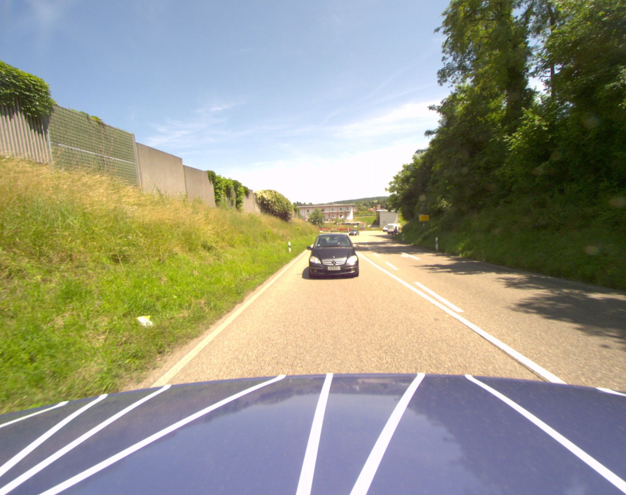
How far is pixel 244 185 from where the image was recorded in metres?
31.7

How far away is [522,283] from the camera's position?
24.8 feet

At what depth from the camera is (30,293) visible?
4348mm

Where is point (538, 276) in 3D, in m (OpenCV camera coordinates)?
(7.34, 0.95, 8.35)

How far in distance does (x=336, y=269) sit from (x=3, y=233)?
8.01 m

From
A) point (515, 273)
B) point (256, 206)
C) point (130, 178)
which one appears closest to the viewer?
point (515, 273)

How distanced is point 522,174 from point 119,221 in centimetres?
1605

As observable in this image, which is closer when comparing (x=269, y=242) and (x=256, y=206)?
(x=269, y=242)

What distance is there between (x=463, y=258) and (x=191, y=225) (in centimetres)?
1343

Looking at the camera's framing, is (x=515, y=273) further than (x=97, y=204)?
Yes

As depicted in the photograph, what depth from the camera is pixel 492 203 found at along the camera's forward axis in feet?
55.2

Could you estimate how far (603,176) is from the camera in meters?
9.48

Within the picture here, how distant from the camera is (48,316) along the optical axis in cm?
401

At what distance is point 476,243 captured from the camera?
15.6m

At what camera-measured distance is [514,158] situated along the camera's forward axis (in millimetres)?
12692

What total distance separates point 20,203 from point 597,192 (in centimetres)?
1644

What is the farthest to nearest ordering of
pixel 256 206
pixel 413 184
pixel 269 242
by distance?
pixel 413 184, pixel 256 206, pixel 269 242

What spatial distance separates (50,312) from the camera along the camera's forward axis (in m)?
3.99

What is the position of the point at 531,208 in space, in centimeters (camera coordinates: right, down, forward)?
(1029, -183, 1202)

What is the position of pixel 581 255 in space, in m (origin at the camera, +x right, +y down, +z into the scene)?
(8.57, 0.26, 8.07)

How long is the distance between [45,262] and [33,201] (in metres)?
1.48

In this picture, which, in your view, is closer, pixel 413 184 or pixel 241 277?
pixel 241 277

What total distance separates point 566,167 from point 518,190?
4388 mm
